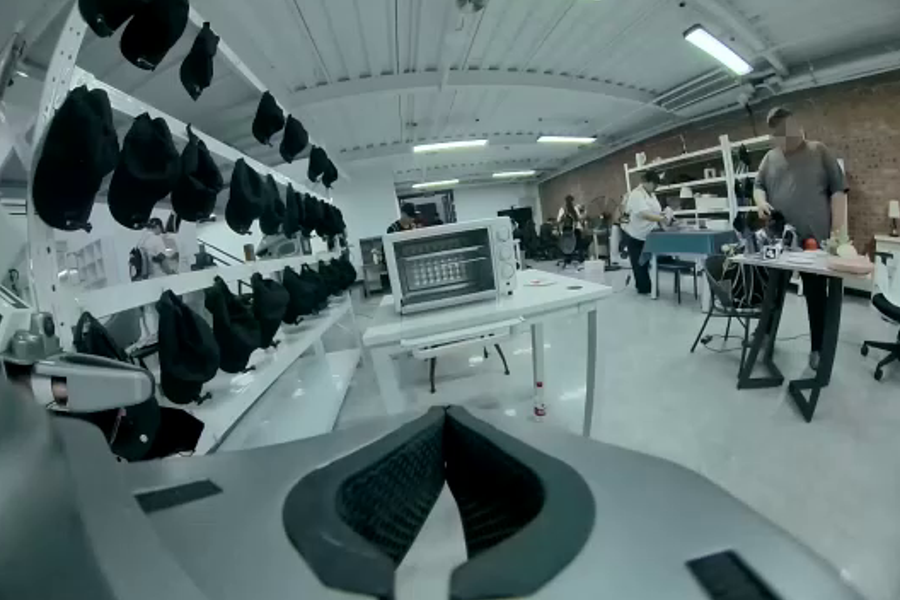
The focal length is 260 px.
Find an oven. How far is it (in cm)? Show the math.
Pixel: (462, 263)
Opposite edges: (388, 275), (516, 253)
Apparent size = √((516 - 388)² + (275 - 253)²) = 130 px
Actual size ≈ 42.8 cm
Depth = focal length · actual size / apparent size = 260 · 42.8 / 130 = 85.6 cm
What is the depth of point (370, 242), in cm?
521.4
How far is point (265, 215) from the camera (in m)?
0.927
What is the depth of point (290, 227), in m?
1.169
